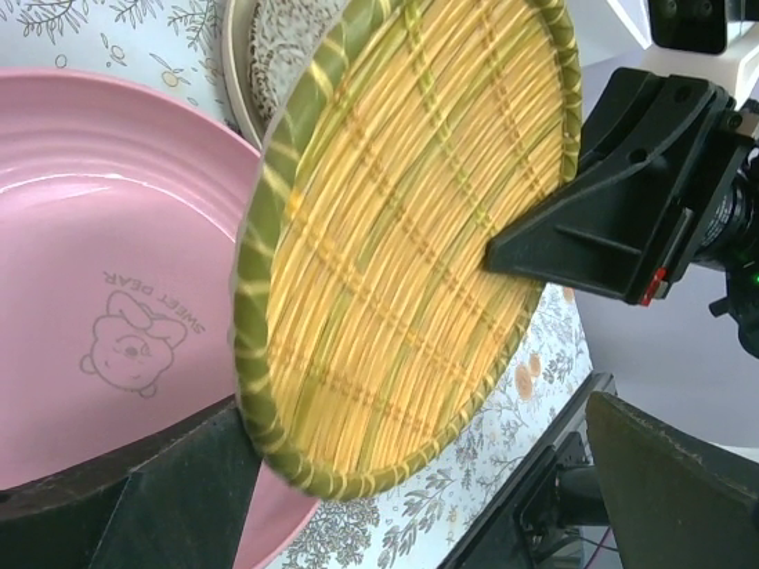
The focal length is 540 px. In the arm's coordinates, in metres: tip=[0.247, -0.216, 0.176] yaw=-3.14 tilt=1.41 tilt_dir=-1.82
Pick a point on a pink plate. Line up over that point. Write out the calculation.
Pink plate: at (127, 187)
Spot straight below the gripper: (346, 416)
Offset right in the picture ≈ -0.040 m
Offset up in the picture ≈ 0.100 m
Picture right, in the arm's axes = (cos(yaw), sin(yaw)) = (cos(-3.14), sin(-3.14)) = (-1.000, -0.002)
Picture up, in the arm's axes = (-sin(yaw), cos(yaw)) = (0.002, -1.000)
Move = offset right * picture right + offset up * picture up = -0.040 * (-1.000, -0.002) + 0.100 * (0.002, -1.000) = (0.040, -0.100) m
New position = tip + move = (0.247, -0.216) + (0.040, -0.100) = (0.287, -0.316) m
Length of the move = sqrt(0.040^2 + (-0.100)^2) = 0.108 m
Already lined up (within 0.02 m)? 0.108 >= 0.02, so no
